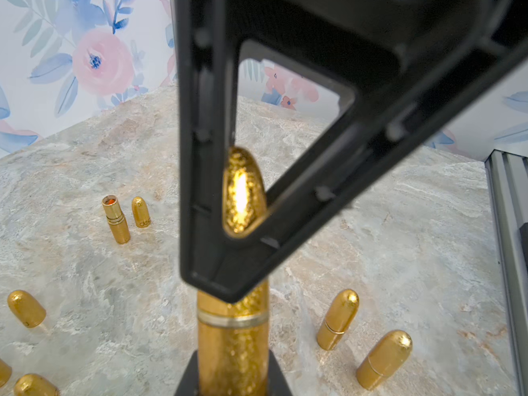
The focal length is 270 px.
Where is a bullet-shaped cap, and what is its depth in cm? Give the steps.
Location: (24, 305)
Edge pixels: (11, 292), (40, 323)
Span in the image = √((40 − 11)² + (323 − 292)²) = 42 px
Actual span ≈ 4.0 cm
Distance = focal length × actual span ÷ span in the image = 270 × 4.0 ÷ 42 = 25.7 cm
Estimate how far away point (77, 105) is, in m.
0.555
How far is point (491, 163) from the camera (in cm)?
49.0
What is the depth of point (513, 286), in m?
0.298
